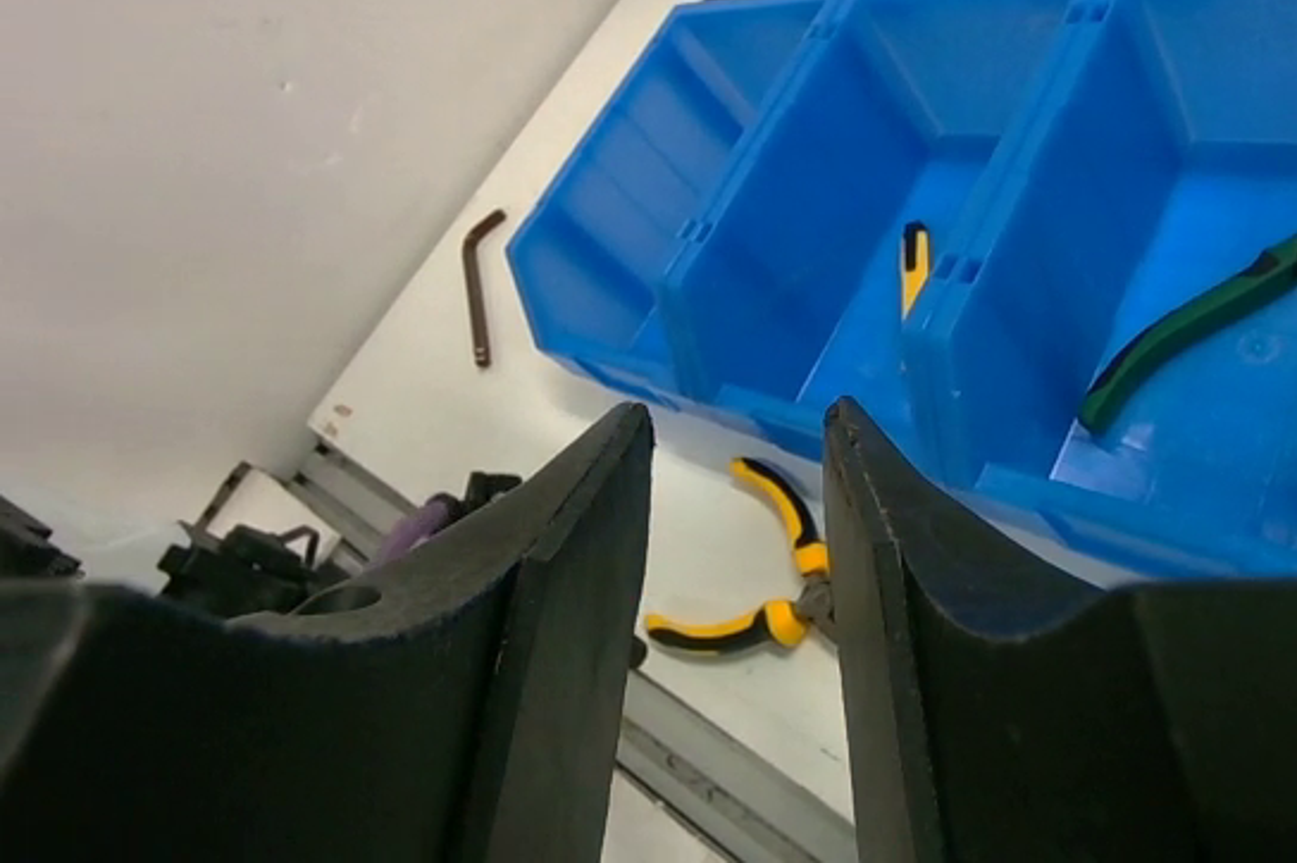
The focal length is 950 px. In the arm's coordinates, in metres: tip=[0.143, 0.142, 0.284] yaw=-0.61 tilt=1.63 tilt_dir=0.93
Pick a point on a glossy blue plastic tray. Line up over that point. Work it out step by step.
Glossy blue plastic tray: pixel (1105, 129)
Spot straight below the gripper: (1180, 820)
Gap right in the image ≈ 0.063 m (measured in the arm's xy plane; from this camera angle, the point appears left of the landing spot)
Gap up in the image ≈ 0.242 m
Image right, in the arm's axes = (cos(yaw), sin(yaw)) = (cos(-0.61), sin(-0.61)) = (0.820, -0.573)
Image up, in the arm's axes = (-sin(yaw), cos(yaw)) = (0.573, 0.820)
Move = gap right * image right + gap up * image up = 0.063 * (0.820, -0.573) + 0.242 * (0.573, 0.820) = (0.190, 0.162) m
Goal = tip + move = (0.143, 0.142) + (0.190, 0.162) = (0.333, 0.304) m
Length of the move = sqrt(0.190^2 + 0.162^2) = 0.250 m
Already lined up (within 0.02 m)? 0.250 >= 0.02, so no
